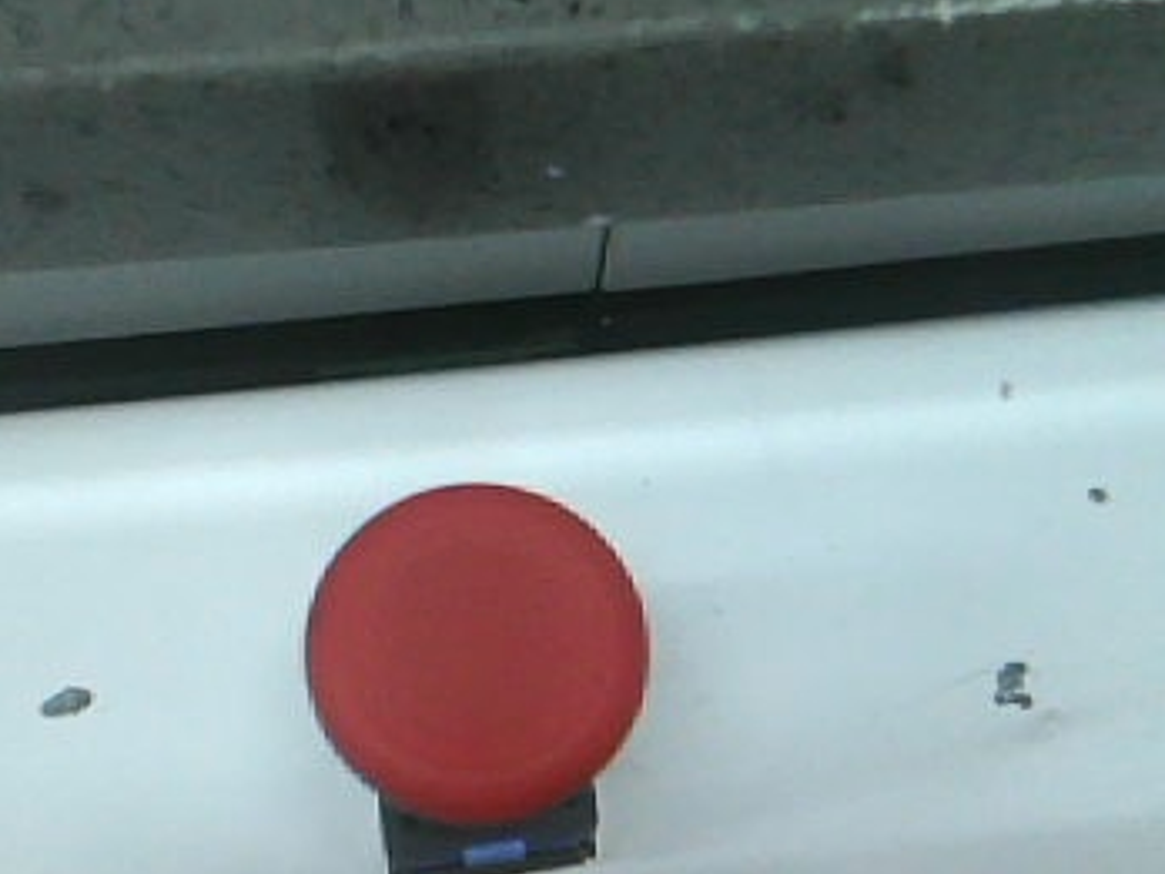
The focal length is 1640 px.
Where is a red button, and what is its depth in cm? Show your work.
Pixel: (477, 624)
Endpoints: (309, 654), (647, 654)
Size in the image = 647 - 309 = 338 px
Real size ≈ 3.8 cm
Depth = focal length × real size / size in the image = 1640 × 3.8 / 338 = 18.4 cm
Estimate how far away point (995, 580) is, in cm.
26.2
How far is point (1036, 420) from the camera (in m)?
0.271
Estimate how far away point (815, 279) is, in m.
0.274
